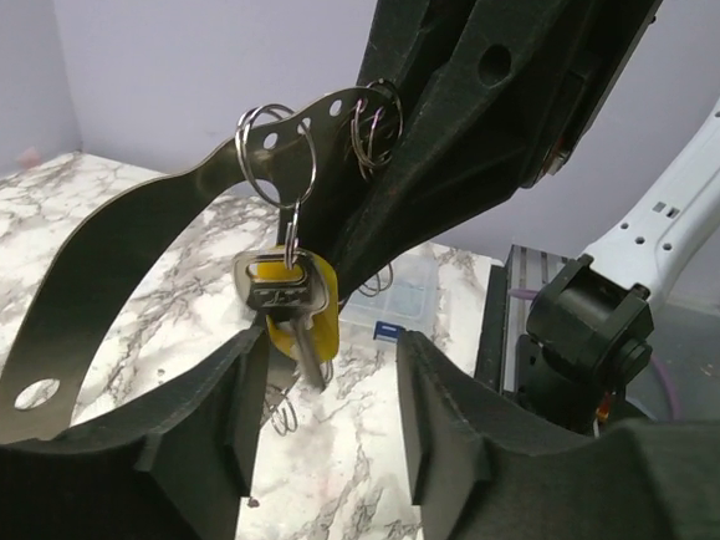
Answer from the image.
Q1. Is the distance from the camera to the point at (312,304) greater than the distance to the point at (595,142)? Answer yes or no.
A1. no

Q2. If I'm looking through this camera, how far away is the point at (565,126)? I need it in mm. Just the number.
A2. 153

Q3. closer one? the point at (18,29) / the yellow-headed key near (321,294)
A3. yellow-headed key near (321,294)

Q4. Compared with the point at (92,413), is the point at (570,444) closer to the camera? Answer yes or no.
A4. yes

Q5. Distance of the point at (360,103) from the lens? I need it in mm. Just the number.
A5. 124

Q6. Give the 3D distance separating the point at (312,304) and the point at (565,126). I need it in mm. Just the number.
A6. 96

